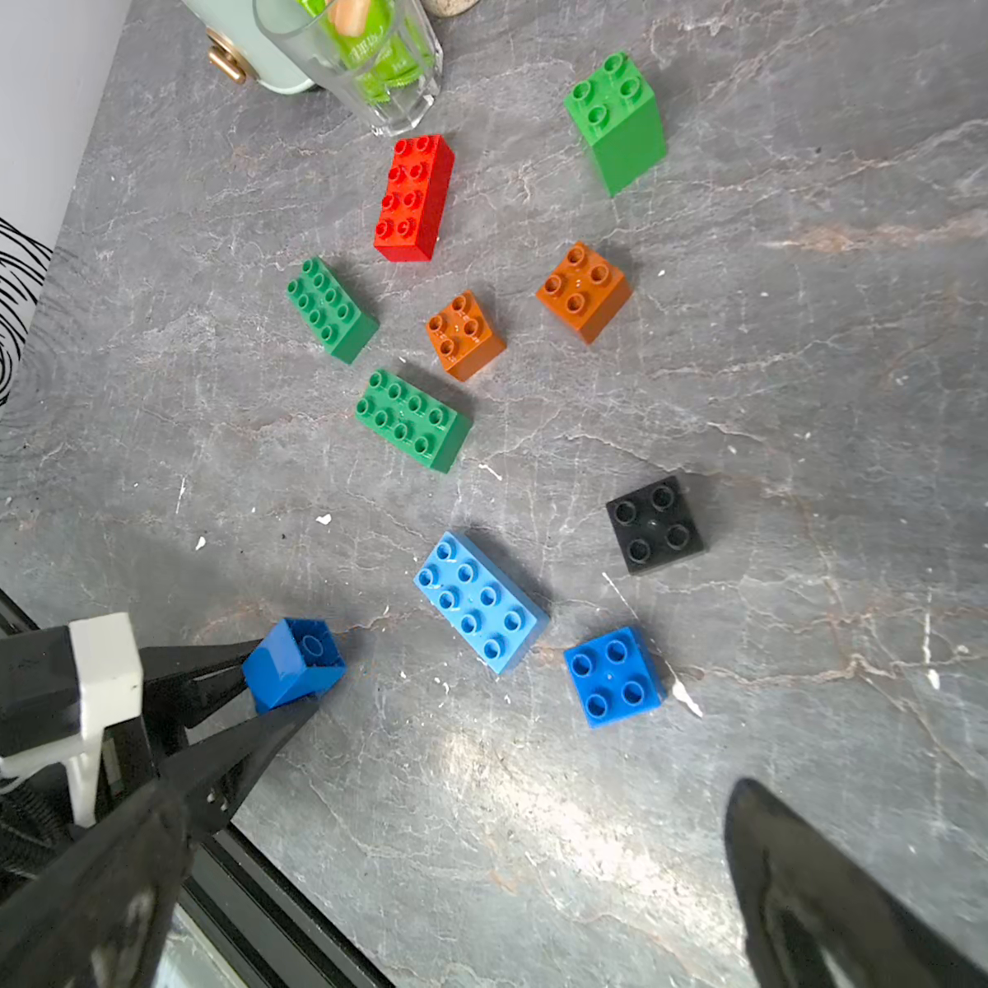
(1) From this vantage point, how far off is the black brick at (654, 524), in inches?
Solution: 9.2in
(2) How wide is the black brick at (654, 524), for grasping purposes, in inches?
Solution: 1.3in
